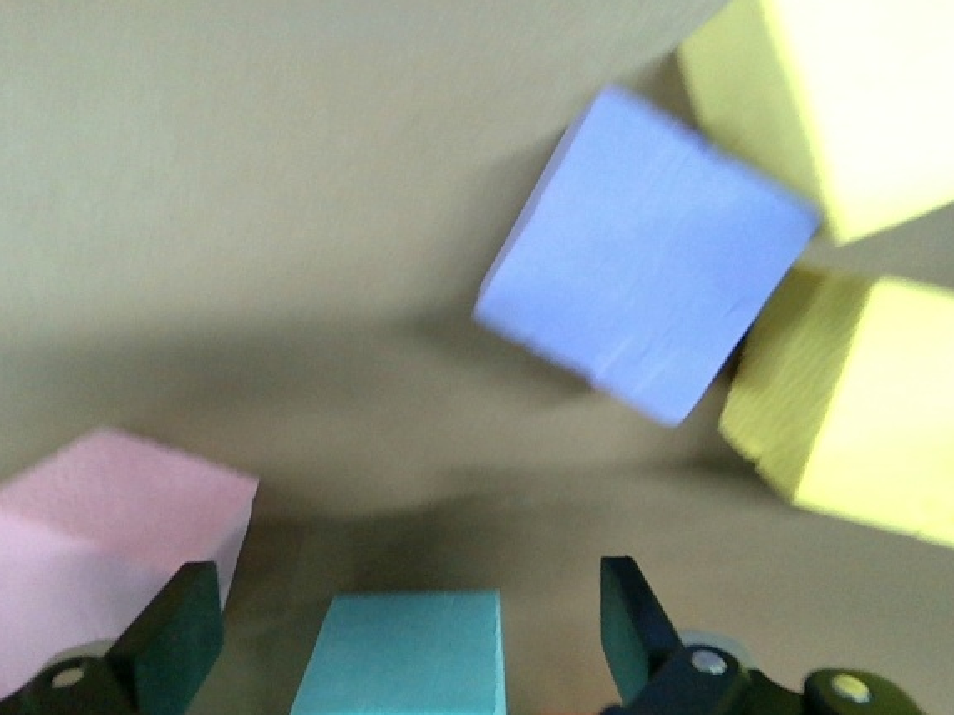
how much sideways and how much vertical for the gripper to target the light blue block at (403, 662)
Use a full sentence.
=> In the wrist camera view, aligning the jaws with the light blue block at (403, 662) takes a move of 0.4 centimeters to the left and 4.1 centimeters down.
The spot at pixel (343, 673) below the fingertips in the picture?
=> Yes.
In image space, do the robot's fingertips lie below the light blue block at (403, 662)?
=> No.
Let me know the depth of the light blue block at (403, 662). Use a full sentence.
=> The camera's distance to the light blue block at (403, 662) comes out to 19.1 centimeters.
